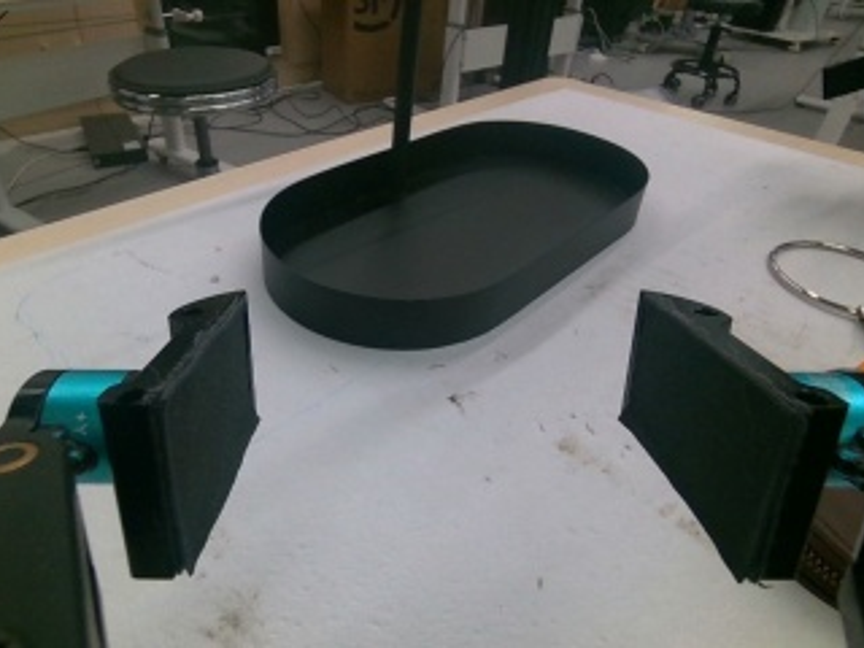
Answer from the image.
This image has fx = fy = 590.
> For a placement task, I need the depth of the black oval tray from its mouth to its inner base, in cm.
about 2.8cm
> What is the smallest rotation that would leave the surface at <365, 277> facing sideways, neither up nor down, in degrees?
about 89 degrees
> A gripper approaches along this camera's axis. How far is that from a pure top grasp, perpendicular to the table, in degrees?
about 53 degrees
